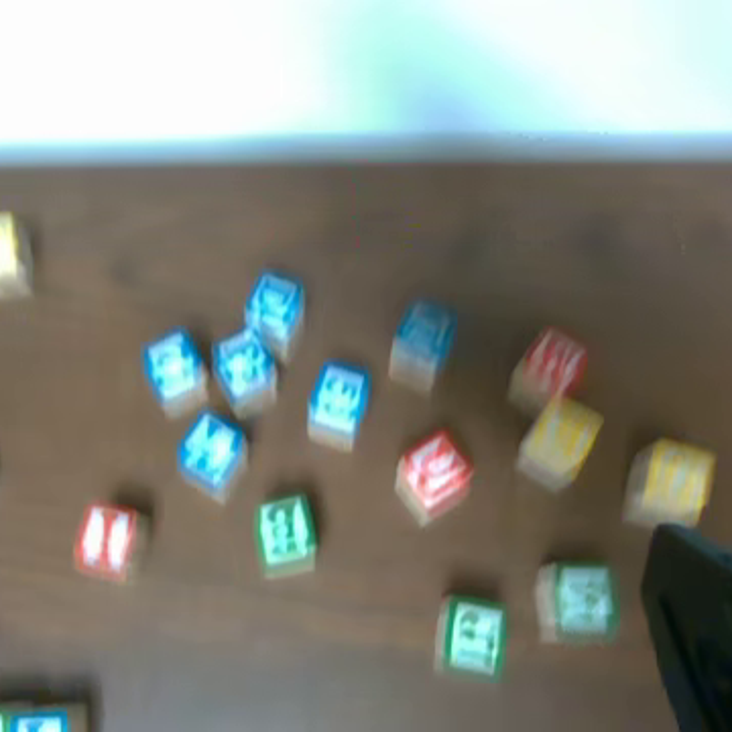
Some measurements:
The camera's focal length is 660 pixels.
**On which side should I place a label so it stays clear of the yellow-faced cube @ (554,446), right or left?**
left

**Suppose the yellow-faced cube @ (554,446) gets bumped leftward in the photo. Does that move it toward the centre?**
yes

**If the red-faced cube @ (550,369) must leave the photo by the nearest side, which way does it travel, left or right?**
right

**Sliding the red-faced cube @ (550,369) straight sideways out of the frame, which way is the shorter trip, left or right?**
right

